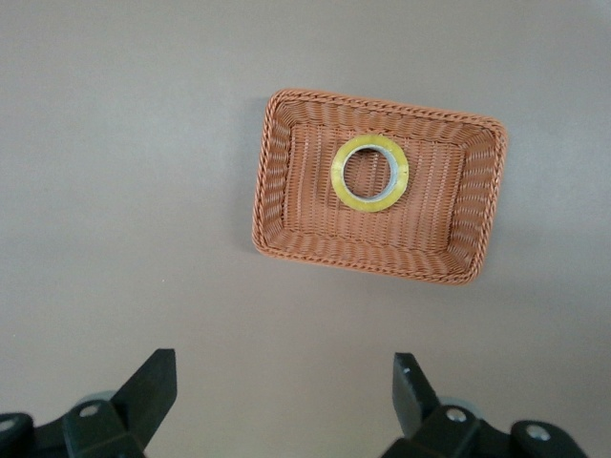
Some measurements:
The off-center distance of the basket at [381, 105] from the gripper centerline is 4.4 in right.
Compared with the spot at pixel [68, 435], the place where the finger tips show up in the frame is higher.
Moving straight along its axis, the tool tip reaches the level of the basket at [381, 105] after 14.7 in.
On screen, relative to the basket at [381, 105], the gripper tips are lower.
